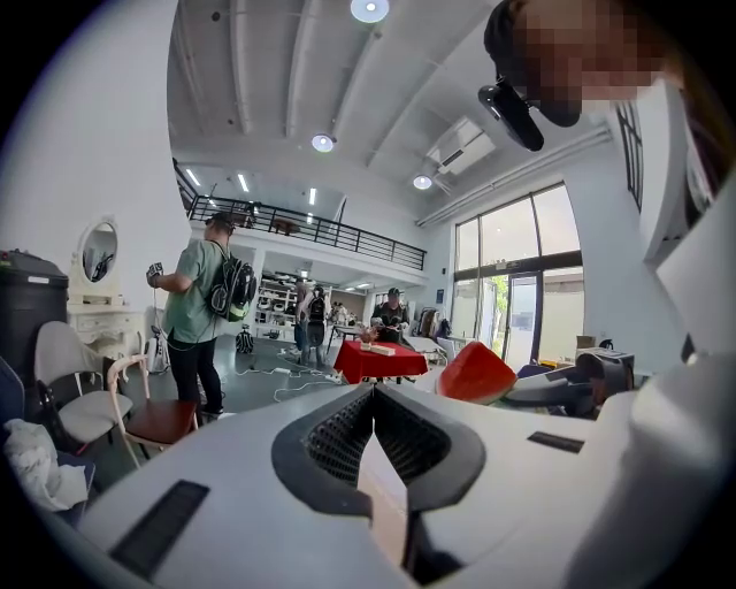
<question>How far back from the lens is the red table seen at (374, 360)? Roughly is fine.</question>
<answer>Approximately 1.5 m</answer>
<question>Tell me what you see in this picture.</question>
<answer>A wide fisheye view shows a bright, high-ceilinged room with several people, some chairs, a red-covered table and big windows, with a gripper in the foreground.</answer>
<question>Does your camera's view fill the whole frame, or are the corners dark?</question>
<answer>The corners are dark.</answer>
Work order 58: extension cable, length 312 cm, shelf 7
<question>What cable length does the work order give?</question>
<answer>312 cm</answer>
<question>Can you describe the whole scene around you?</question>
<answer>I'm in a large white room with a railed upper level, round ceiling lights and tall glass windows and a door on the right. On the left, a person in a green shirt with a backpack stands near chairs and a white dressing table with an oval mirror, while other people are farther back, one of them behind a table with a red cover. White and black gripper parts fill the foreground, and a person's pixelated face is at the top right.</answer>
